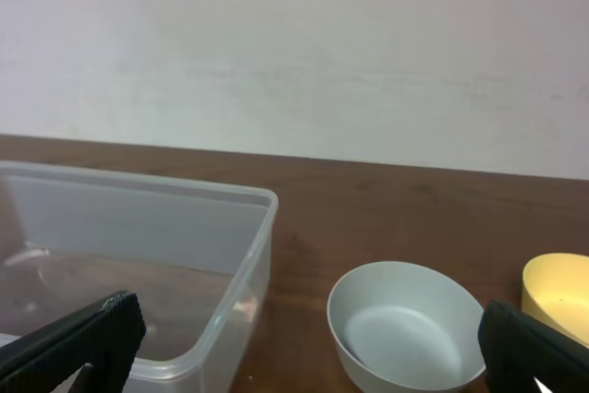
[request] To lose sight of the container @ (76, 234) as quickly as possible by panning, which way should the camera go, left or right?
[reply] right
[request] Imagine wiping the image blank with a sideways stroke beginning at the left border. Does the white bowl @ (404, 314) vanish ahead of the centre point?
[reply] no
